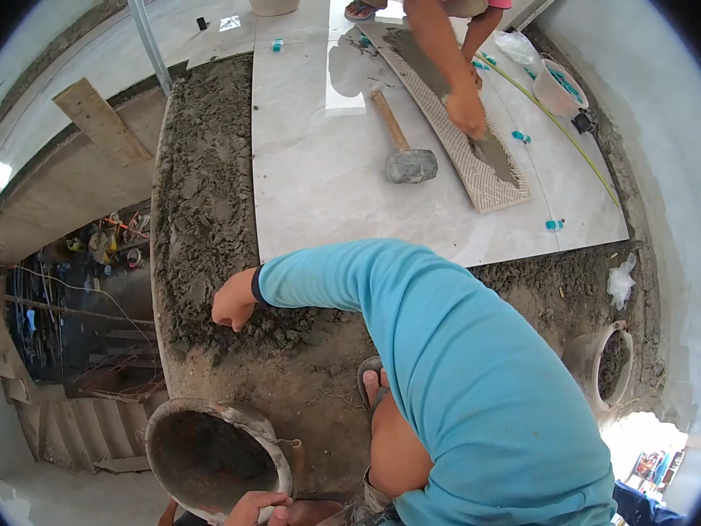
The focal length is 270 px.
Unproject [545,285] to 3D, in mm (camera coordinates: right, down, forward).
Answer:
(586, 54, 651)

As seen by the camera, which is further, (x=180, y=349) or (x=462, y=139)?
(x=462, y=139)

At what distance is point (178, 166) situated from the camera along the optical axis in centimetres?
52.9

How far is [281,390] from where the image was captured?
0.531 metres

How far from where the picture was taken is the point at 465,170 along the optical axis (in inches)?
22.96

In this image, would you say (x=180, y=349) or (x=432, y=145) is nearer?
(x=180, y=349)

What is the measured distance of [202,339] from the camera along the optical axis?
1.724ft

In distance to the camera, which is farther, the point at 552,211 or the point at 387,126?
the point at 552,211

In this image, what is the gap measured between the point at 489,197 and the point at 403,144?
0.796 feet

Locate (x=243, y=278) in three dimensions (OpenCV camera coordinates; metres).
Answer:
(-0.159, 0.021, 0.380)

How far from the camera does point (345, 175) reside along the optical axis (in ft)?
1.875

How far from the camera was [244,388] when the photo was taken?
524 millimetres

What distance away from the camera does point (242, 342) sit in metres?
0.542

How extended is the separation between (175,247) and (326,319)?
14.72 inches

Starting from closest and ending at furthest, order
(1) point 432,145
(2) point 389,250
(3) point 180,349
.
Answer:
(2) point 389,250, (3) point 180,349, (1) point 432,145

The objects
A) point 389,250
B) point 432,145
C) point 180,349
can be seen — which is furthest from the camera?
point 432,145

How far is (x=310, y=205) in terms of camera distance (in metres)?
0.550

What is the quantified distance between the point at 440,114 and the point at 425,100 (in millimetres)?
59

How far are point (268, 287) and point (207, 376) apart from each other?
0.354m

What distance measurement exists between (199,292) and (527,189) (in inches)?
33.97

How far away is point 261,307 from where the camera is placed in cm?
53.9

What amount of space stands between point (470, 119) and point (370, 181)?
27.3 cm

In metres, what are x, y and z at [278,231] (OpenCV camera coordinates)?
(-0.146, -0.066, 0.533)
